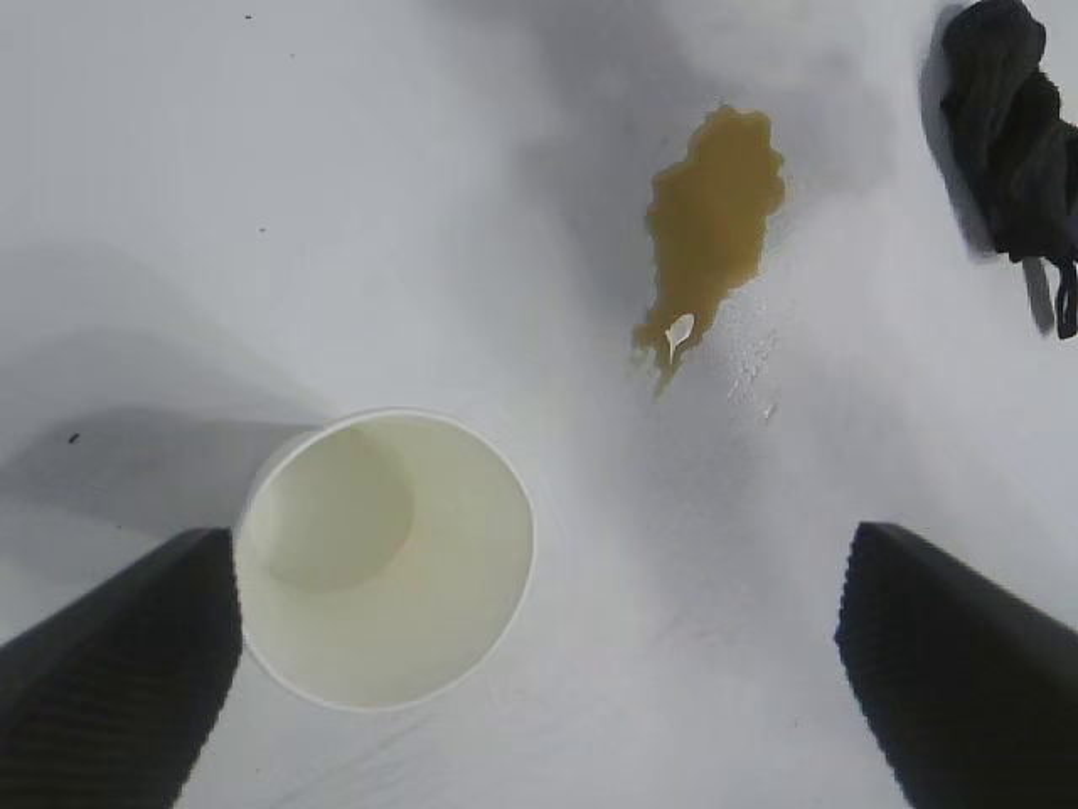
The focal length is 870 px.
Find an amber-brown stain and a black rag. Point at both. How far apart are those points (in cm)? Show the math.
Amber-brown stain: pixel (716, 198), depth ≈ 33.0 cm
Black rag: pixel (1016, 152), depth ≈ 35.7 cm
Gap in the image plane ≈ 12.9 cm
Depth gap = 35.7 - 33.0 = 2.7 cm
Distance = √(gap in the image plane² + depth gap²) = √(12.9² + 2.7²) = 13.2 cm
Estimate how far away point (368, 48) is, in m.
0.274
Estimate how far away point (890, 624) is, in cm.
11.0
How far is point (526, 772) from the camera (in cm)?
30.2
